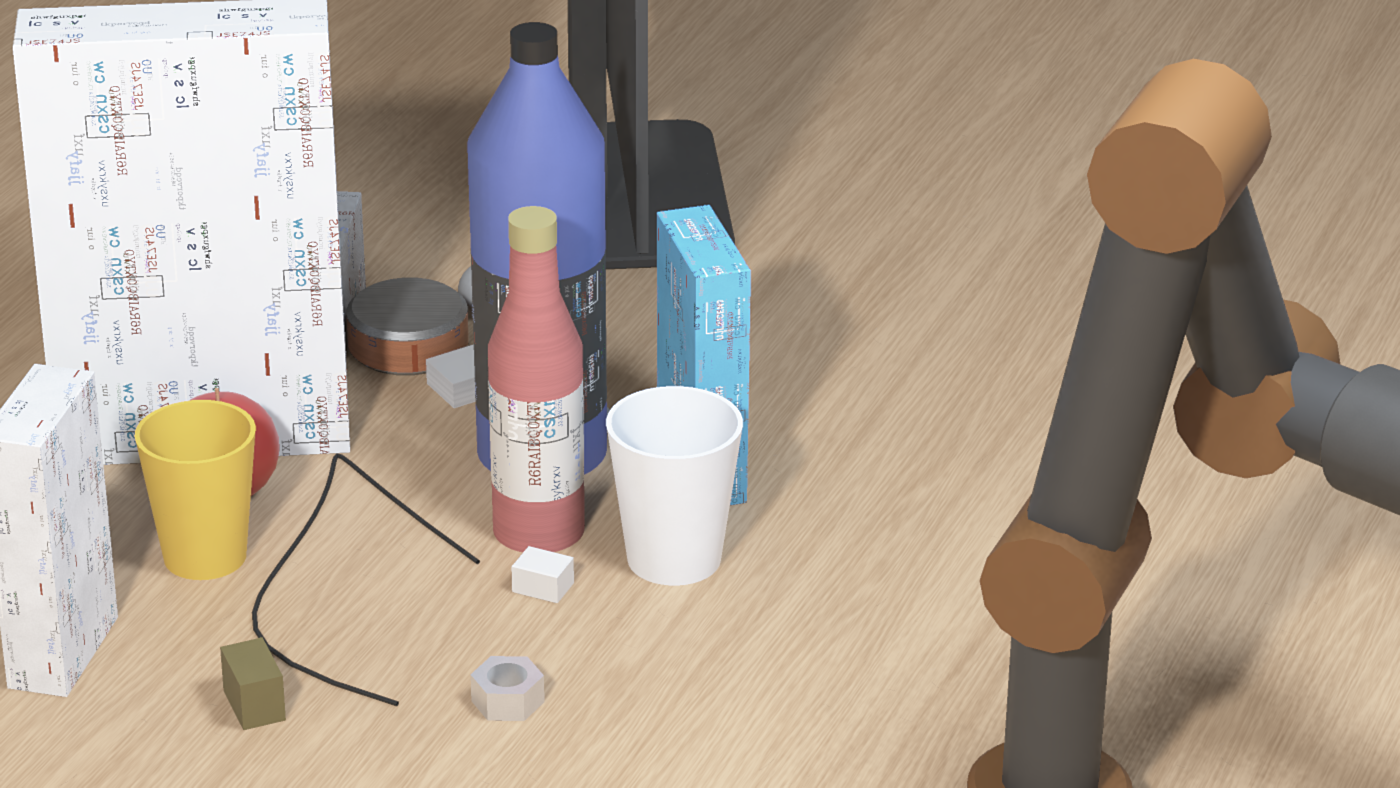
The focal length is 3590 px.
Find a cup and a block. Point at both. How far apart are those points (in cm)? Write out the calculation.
Cup: at (674, 479), depth ≈ 223.1 cm
Block: at (542, 574), depth ≈ 226.0 cm
Difference across the image ≈ 10.3 cm
Depth difference = 226.0 − 223.1 = 2.9 cm
Total distance = √(difference across the image² + depth difference²) = √(10.3² + 2.9²) = 10.7 cm
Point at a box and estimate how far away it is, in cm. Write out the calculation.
Location: (53, 531)
Opposite edges: (58, 367), (58, 695)
Apparent size = 695 − 367 = 328 px
Physical size ≈ 20.1 cm
Distance = focal length × physical size / apparent size = 3590 × 20.1 / 328 = 220.0 cm
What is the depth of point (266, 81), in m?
2.266
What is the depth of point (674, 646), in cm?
222.9
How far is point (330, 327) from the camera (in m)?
2.364
